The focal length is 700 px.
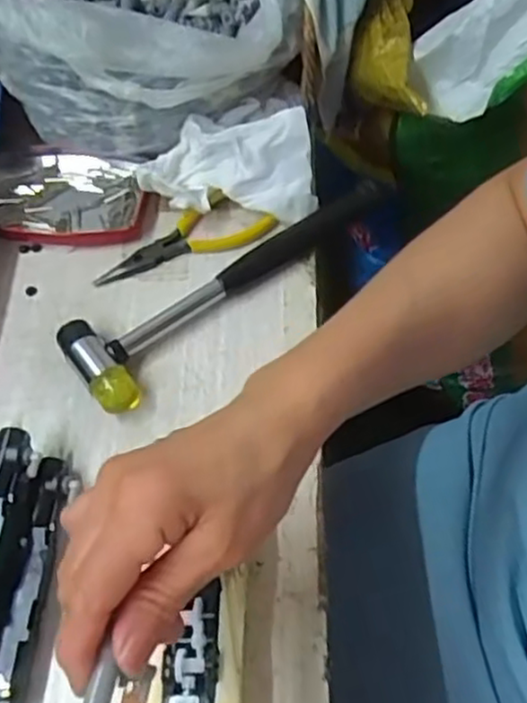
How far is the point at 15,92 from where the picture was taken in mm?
494

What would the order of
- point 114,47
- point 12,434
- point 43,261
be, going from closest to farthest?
point 12,434, point 114,47, point 43,261

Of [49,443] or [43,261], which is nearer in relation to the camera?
[49,443]

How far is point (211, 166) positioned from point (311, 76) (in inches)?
3.74

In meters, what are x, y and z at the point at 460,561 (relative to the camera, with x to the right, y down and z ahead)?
(0.125, 0.133, 0.446)

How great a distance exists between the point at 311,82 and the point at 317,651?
14.24 inches

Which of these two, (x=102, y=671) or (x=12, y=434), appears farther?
(x=12, y=434)

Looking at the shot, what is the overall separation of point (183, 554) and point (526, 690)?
232mm

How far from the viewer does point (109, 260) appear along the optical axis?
471mm

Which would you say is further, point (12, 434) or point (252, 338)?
point (252, 338)

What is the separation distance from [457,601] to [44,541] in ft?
0.836

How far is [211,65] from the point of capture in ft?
1.457

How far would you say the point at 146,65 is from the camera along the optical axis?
0.440 meters

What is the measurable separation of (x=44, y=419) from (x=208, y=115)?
24.2cm

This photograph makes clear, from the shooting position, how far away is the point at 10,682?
1.083 feet

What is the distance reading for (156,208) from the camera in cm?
50.8

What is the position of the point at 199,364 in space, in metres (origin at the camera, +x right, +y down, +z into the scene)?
(-0.039, 0.007, 0.426)

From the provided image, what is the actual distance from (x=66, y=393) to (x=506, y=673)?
29.5 cm

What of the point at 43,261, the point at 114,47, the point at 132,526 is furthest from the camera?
the point at 43,261

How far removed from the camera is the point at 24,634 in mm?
338

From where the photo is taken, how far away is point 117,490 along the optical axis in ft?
0.801

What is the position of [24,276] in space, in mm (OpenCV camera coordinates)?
(-161, -51, 473)

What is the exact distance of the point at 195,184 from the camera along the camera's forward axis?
18.67 inches
